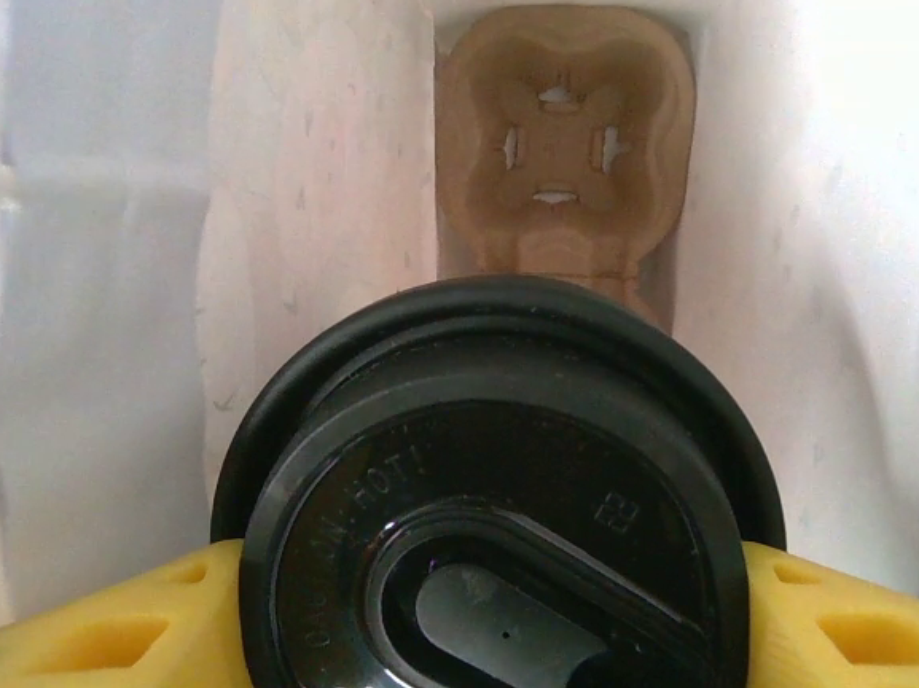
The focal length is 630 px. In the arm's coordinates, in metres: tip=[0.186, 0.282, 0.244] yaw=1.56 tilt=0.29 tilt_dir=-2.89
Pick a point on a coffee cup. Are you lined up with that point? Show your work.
Coffee cup: pixel (496, 497)
Spot straight below the gripper: (491, 581)
Error right in the image ≈ 0.002 m
Error up in the image ≈ 0.018 m
Image right, in the arm's axes = (cos(yaw), sin(yaw)) = (cos(1.56), sin(1.56)) = (0.011, 1.000)
Image up, in the arm's axes = (-sin(yaw), cos(yaw)) = (-1.000, 0.011)
Move = error right × image right + error up × image up = 0.002 × (0.011, 1.000) + 0.018 × (-1.000, 0.011) = (-0.018, 0.002) m
New position = tip + move = (0.186, 0.282) + (-0.018, 0.002) = (0.168, 0.284) m
Distance to move = √((-0.018)² + 0.002²) = 0.018 m
Lined up (within 0.02 m)? 0.018 < 0.02, so yes
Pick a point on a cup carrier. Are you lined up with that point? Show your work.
Cup carrier: pixel (564, 139)
Spot straight below the gripper: (491, 581)
Error right in the image ≈ 0.020 m
Error up in the image ≈ 0.096 m
Image right, in the arm's axes = (cos(yaw), sin(yaw)) = (cos(1.56), sin(1.56)) = (0.011, 1.000)
Image up, in the arm's axes = (-sin(yaw), cos(yaw)) = (-1.000, 0.011)
Move = error right × image right + error up × image up = 0.020 × (0.011, 1.000) + 0.096 × (-1.000, 0.011) = (-0.096, 0.021) m
New position = tip + move = (0.186, 0.282) + (-0.096, 0.021) = (0.090, 0.303) m
Distance to move = √((-0.096)² + 0.021²) = 0.098 m
Lined up (within 0.02 m)? 0.098 ≥ 0.02, so no
